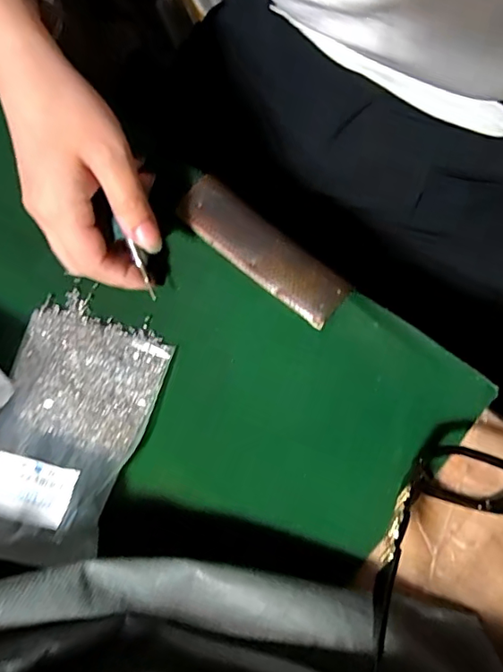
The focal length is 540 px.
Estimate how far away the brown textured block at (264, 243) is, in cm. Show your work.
Edge pixels: (187, 192), (336, 309)
Physical size: about 11.7 cm
Size in pixels = sqrt((336 - 187)^2 + (309 - 192)^2) = 189 px
Distance from the camera = focal length * physical size / size in pixels = 540 * 11.7 / 189 = 33.4 cm
